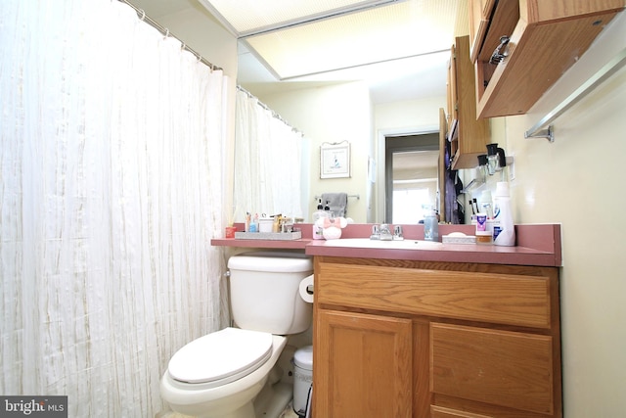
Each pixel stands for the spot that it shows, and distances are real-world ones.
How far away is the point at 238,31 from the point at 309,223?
133 cm

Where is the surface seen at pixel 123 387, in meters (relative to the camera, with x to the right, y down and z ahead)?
(-0.78, 0.73, 1.03)

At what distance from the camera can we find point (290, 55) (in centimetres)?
165

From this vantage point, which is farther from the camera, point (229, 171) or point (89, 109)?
point (229, 171)

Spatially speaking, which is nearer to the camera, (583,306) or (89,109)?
(583,306)

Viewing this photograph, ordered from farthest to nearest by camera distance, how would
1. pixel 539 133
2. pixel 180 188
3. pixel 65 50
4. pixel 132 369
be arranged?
pixel 180 188
pixel 132 369
pixel 65 50
pixel 539 133

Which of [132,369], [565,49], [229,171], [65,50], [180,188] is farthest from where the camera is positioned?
[229,171]

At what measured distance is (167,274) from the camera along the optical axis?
48.6 inches

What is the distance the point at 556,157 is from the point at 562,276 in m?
0.33

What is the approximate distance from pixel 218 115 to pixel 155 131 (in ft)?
1.47

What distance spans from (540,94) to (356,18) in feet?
3.65

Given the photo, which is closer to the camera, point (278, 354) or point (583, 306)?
point (583, 306)

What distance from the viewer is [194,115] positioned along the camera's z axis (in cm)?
140

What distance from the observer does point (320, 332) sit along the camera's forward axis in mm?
921

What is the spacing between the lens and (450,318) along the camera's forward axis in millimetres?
777

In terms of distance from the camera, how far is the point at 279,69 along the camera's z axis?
1.72m

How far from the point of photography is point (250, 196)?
171 cm

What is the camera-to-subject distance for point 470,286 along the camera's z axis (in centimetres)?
75

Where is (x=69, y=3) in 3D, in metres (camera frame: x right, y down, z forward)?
(-0.88, -0.74, 0.91)

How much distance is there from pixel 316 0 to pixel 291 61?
0.36m

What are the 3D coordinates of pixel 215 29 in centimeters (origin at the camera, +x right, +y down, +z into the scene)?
(-66, -122, 171)

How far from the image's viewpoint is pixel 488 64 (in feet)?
2.68

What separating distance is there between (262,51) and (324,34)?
0.45 meters
